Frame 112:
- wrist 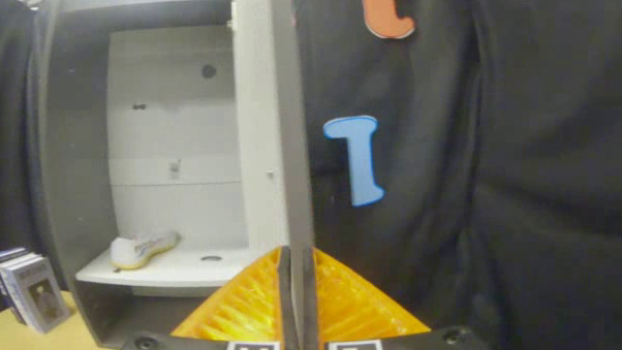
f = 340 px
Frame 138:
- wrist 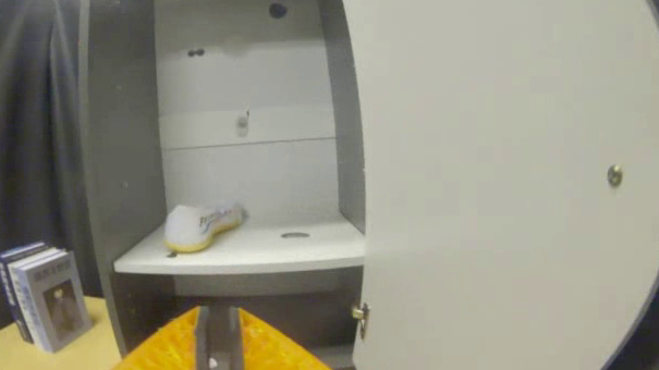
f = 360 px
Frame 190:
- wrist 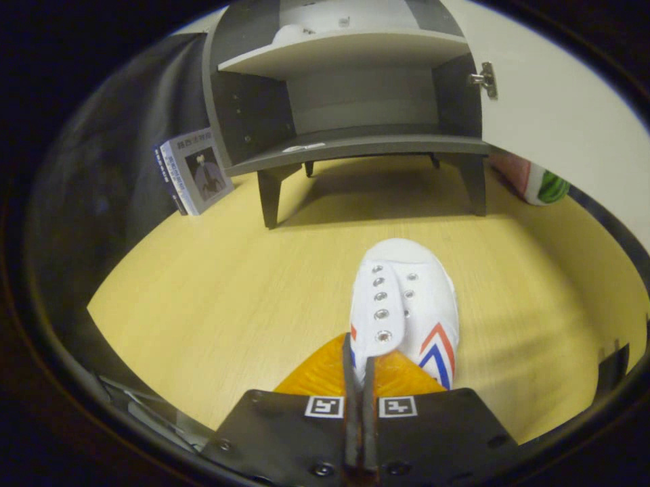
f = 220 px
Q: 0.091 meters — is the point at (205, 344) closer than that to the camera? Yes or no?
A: no
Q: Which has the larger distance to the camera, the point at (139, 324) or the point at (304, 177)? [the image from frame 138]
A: point at (304, 177)
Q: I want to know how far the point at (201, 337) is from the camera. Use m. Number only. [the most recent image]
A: 0.197
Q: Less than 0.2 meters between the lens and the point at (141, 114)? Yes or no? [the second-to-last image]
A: no
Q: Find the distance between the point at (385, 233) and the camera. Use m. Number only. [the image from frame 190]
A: 0.263
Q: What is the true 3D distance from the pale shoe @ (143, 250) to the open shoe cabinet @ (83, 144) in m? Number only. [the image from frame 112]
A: 0.254
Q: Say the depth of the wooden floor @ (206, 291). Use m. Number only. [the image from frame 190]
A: 0.255
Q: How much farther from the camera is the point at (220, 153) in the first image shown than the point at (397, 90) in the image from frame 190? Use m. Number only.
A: 0.330
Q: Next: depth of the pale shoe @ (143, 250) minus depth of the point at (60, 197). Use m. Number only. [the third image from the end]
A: 0.084
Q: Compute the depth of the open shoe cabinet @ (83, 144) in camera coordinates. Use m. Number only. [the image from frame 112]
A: 0.536
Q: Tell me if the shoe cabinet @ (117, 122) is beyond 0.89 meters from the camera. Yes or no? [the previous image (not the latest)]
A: no
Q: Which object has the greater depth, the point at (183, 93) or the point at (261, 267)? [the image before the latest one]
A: point at (183, 93)
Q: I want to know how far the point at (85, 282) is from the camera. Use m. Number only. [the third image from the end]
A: 0.482
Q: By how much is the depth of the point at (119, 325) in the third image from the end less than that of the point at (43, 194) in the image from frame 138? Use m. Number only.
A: 0.145
